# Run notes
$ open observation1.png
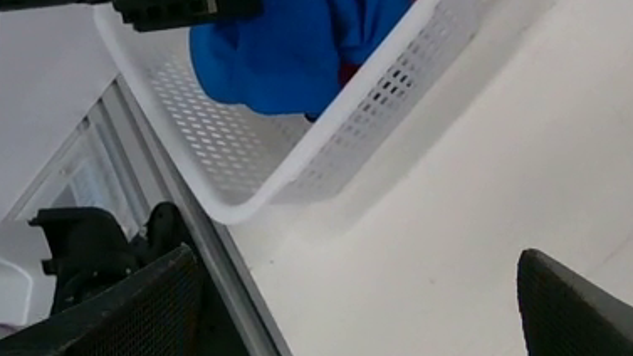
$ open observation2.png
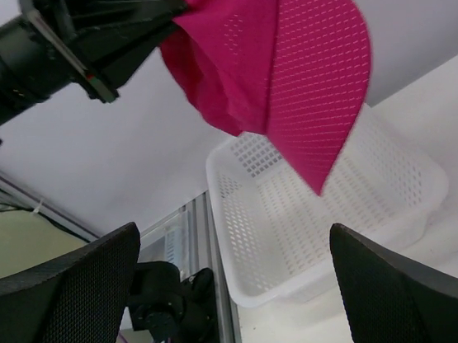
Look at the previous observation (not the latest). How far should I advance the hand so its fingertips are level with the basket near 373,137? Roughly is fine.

10 in

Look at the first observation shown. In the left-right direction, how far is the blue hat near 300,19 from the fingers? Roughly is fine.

2 in left

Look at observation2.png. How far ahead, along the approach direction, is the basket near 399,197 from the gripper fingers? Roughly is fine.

7 in

